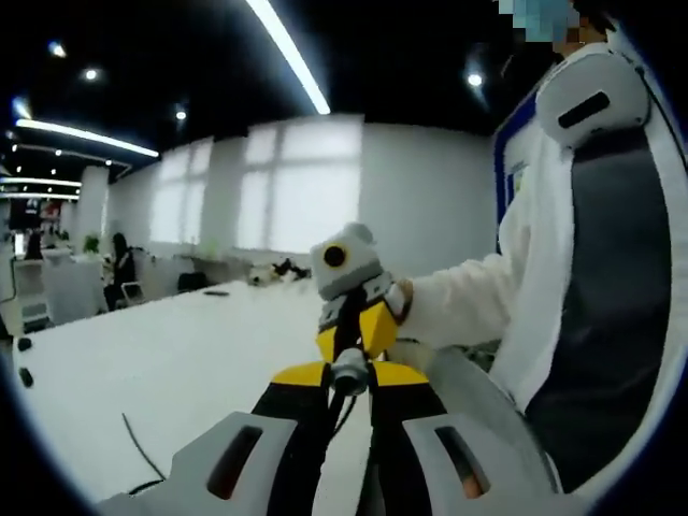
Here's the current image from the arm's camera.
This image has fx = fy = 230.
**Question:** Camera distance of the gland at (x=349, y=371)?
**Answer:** 10.4 cm

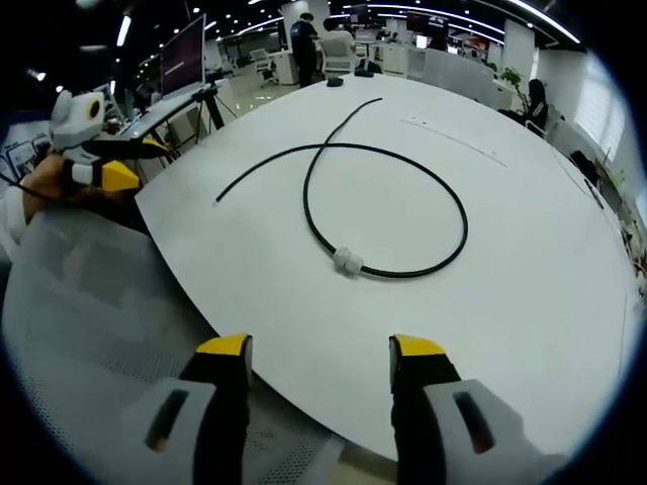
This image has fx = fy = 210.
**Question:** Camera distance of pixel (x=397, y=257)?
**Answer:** 23.8 cm

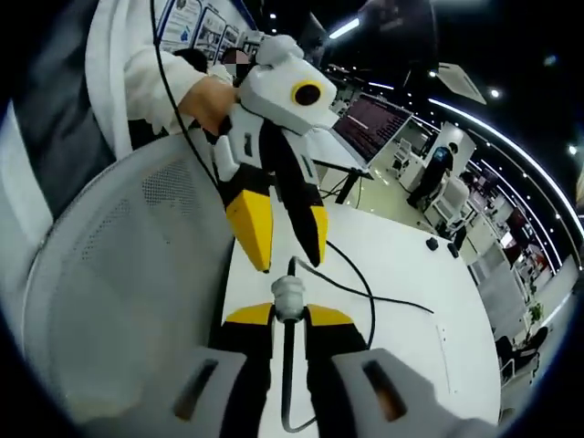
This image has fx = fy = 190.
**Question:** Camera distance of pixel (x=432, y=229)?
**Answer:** 260.0 cm

